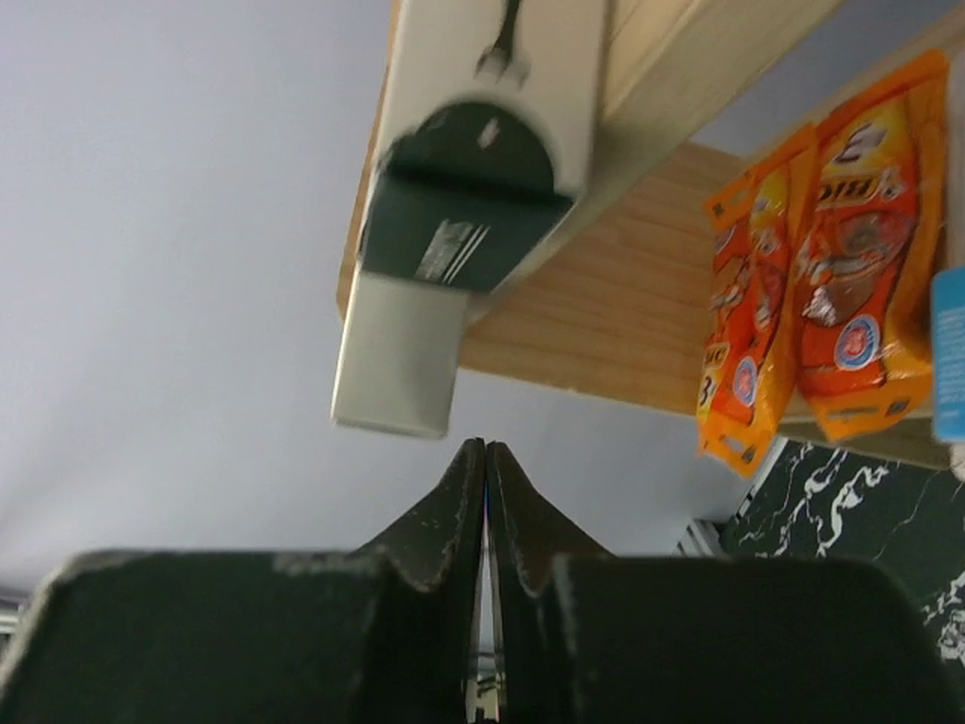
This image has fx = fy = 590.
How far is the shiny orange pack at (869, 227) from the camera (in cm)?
28.2
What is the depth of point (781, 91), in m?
0.522
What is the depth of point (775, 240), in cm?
30.5
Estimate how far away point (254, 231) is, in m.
0.548
